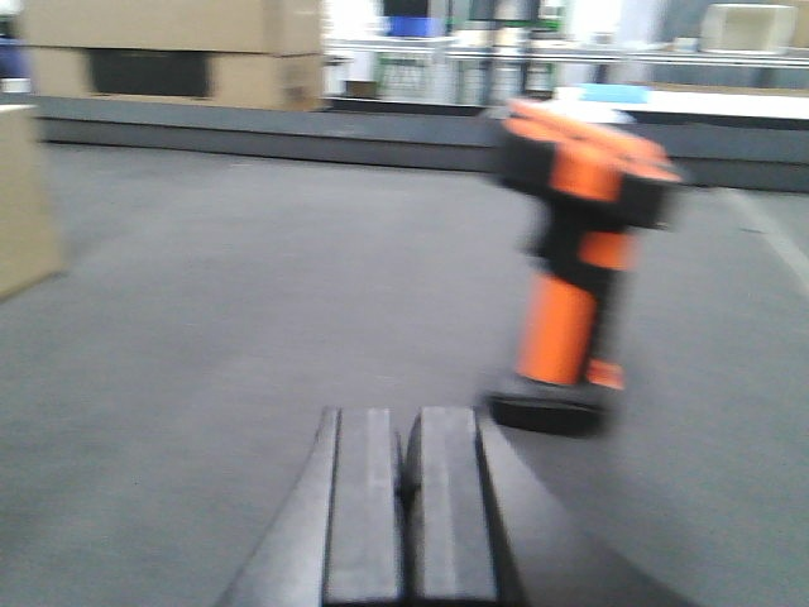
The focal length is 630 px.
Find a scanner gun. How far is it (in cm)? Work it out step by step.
Location: (575, 271)
Edges: (510, 426), (599, 124)
Span in pixels = √((599 - 510)² + (426 - 124)²) = 315 px
Actual span ≈ 17.8 cm
Depth = focal length × actual span / span in pixels = 630 × 17.8 / 315 = 35.6 cm
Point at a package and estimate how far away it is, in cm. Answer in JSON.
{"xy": [25, 201], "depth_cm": 54.6}
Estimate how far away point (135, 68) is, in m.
1.070
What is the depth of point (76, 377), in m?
0.421
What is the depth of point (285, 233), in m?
0.703
